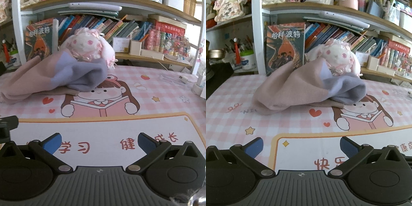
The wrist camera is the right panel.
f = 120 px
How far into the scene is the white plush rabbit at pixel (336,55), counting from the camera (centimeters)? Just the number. 41.6
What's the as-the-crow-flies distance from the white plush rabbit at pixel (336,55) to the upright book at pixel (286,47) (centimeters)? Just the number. 20.1
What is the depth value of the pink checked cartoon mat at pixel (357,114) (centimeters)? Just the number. 32.5
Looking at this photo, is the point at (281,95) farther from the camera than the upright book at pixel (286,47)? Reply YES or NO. NO
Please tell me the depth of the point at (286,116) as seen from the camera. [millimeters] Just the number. 304
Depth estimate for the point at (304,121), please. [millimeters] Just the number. 293
